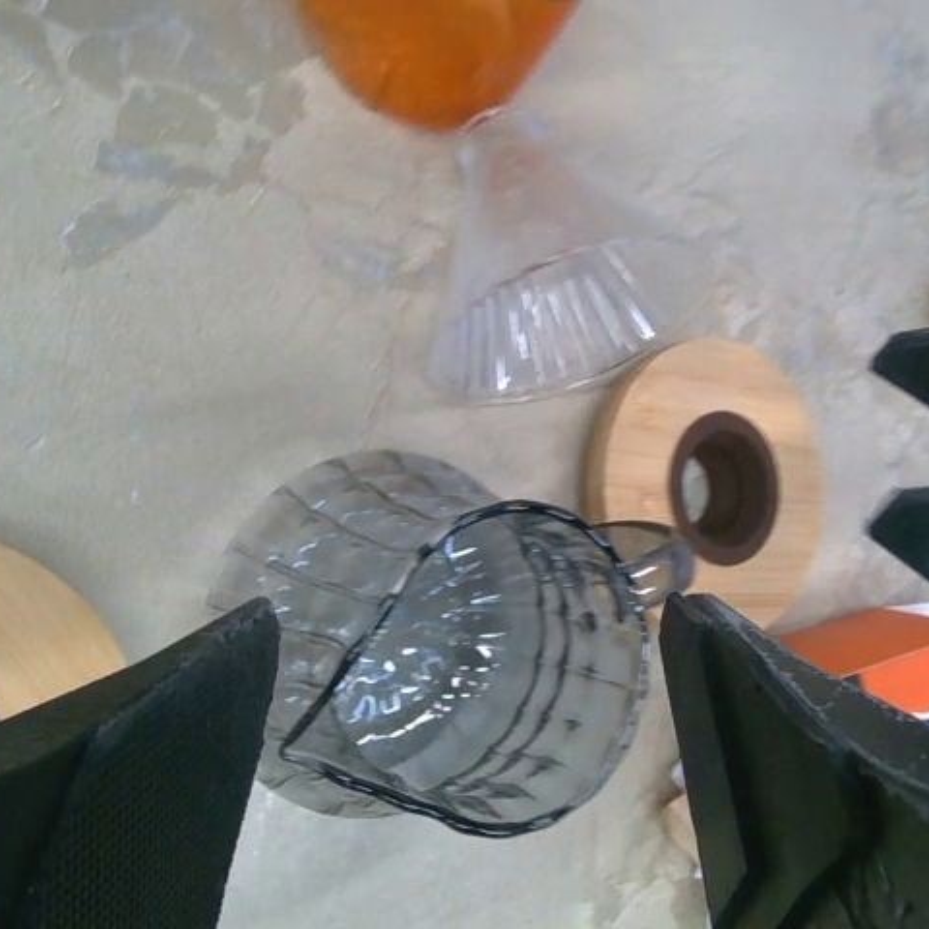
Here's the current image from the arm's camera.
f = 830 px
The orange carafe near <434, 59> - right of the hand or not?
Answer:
No.
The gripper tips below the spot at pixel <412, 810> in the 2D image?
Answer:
No.
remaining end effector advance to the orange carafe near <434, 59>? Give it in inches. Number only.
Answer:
7.8
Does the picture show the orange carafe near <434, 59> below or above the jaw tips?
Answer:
Above.
